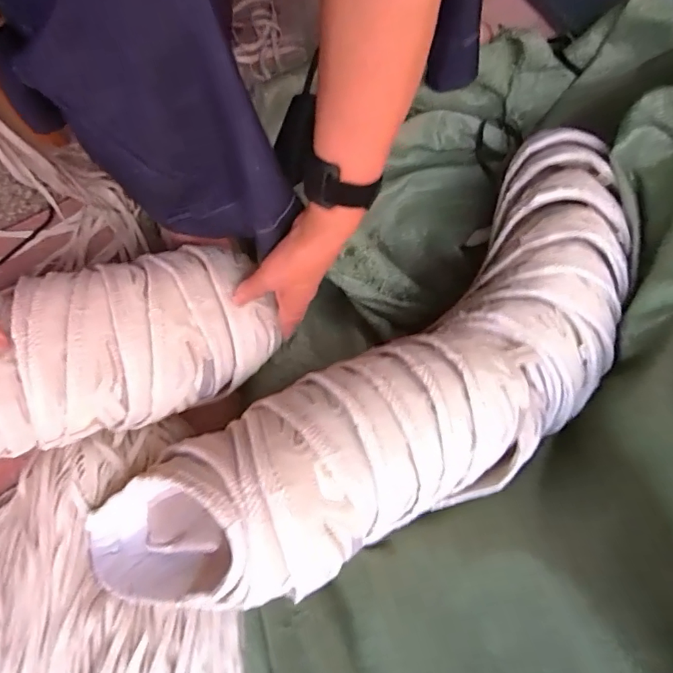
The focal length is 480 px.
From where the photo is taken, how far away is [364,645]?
0.389 meters

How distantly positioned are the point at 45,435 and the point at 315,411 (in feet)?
0.782

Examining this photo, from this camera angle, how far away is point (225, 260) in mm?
458

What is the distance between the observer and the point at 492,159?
64.5 centimetres

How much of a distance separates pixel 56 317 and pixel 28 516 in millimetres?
198

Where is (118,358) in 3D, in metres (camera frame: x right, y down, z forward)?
(-0.186, 0.018, 0.395)

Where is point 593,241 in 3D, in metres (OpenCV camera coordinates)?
(0.236, -0.090, 0.465)

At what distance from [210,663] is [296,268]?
354mm

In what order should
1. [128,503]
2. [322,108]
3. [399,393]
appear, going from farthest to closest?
[128,503] > [399,393] > [322,108]

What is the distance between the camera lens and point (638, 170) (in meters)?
0.530

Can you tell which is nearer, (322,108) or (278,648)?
(322,108)

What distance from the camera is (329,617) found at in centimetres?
41.0

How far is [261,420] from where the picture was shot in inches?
14.66

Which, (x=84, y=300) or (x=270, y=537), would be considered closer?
(x=270, y=537)

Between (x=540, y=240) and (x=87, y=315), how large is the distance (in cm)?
41.7

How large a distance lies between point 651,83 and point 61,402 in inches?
28.95

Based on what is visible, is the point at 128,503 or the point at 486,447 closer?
the point at 486,447

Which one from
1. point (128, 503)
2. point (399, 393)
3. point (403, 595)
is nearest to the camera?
point (399, 393)

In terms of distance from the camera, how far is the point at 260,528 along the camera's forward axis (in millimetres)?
325

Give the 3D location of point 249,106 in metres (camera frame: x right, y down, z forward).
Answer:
(-0.049, -0.129, 0.261)

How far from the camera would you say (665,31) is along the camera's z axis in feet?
1.913

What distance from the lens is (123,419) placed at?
41.7cm

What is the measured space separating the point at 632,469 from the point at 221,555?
333 mm
